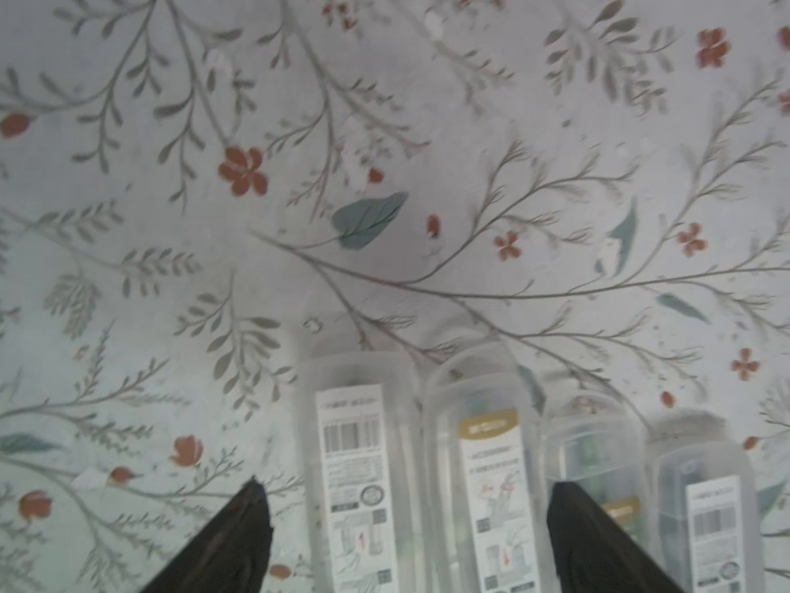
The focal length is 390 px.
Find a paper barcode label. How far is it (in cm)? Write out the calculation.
Position in the image: (715, 527)
Edges: (691, 556), (743, 553)
Size in pixels = √((743 - 691)² + (556 - 553)²) = 52 px
Physical size ≈ 2.3 cm
Distance = focal length · physical size / size in pixels = 390 · 2.3 / 52 = 17.2 cm
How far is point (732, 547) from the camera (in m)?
0.161
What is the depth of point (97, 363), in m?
0.146
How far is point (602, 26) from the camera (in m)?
0.162
